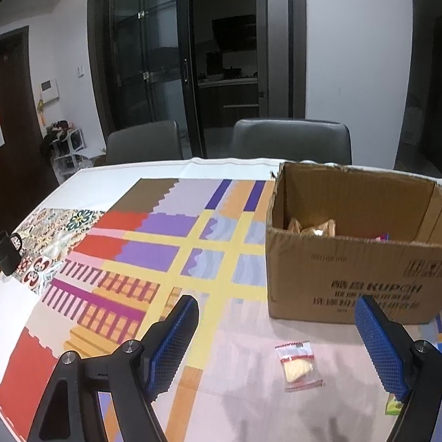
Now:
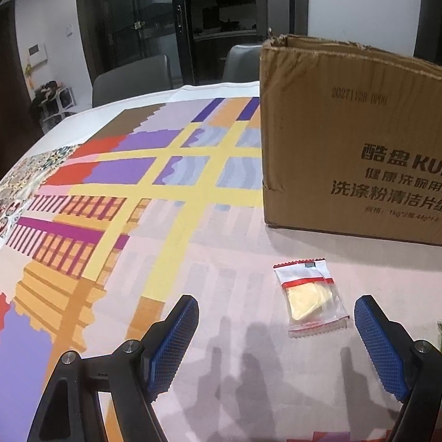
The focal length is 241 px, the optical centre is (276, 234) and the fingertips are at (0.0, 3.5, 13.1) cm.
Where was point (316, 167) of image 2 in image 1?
[302, 291]
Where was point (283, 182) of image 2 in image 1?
[280, 296]
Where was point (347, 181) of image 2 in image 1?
[323, 298]
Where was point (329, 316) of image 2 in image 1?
[310, 380]
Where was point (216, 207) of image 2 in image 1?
[233, 300]
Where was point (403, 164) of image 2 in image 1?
[360, 288]
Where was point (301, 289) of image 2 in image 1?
[292, 363]
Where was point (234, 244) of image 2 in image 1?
[247, 330]
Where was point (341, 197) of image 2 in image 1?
[319, 305]
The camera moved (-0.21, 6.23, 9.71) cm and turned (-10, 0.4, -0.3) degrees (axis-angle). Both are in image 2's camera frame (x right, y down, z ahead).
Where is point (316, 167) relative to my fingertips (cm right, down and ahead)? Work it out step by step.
Same point in image 1: (302, 291)
Lens distortion: small
Without the rotation = (302, 291) rotated by (10, -0.4, 0.3) degrees = (299, 248)
Parallax in y = 248 − 167 = 81 px
Pixels from centre = 248 − 234 = 14 px
Depth = (focal length × move down − pixels from centre × move ahead) / parallax = (241 × 6.23 − 14 × 9.71) / 81 = (1501.43 − 135.94) / 81 = 1365.49 / 81 = 16.9 cm
Right of the camera ≈ 2.9 cm
Down from the camera ≈ -4.9 cm
From the fingertips = (right, down, depth) − fingertips = (2.9, -4.9, 16.9) − (0.0, 3.5, 13.1) = (2.9, -8.4, 3.8) cm
If I closed now, would that point be between the fingertips? no
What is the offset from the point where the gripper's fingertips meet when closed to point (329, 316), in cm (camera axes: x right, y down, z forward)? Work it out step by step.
Same point in image 1: (310, 380)
Lens distortion: too large to triangulate
Depth by eye ≈ 15.9 cm
Right of the camera ≈ 3.7 cm
Down from the camera ≈ 5.7 cm
From the fingertips = (right, down, depth) − fingertips = (3.7, 5.7, 15.9) − (0.0, 3.5, 13.1) = (3.7, 2.2, 2.8) cm
If I closed now, would that point be between the fingertips? no
